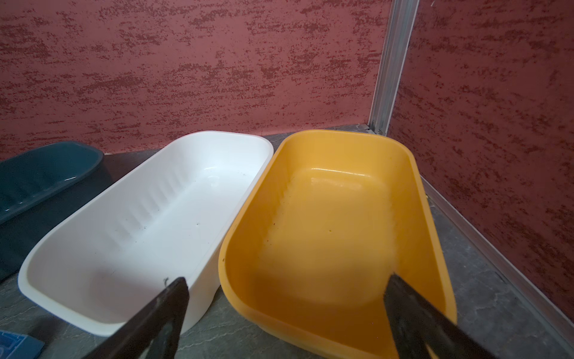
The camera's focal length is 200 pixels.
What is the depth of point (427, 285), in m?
0.147
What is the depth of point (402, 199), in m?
0.231
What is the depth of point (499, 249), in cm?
26.5
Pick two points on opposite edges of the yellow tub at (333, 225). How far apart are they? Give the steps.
Actual span ~ 17.3 cm
Edges: (220, 280), (432, 221)
Apparent span = sqrt((432 - 220)**2 + (280 - 221)**2) = 220 px
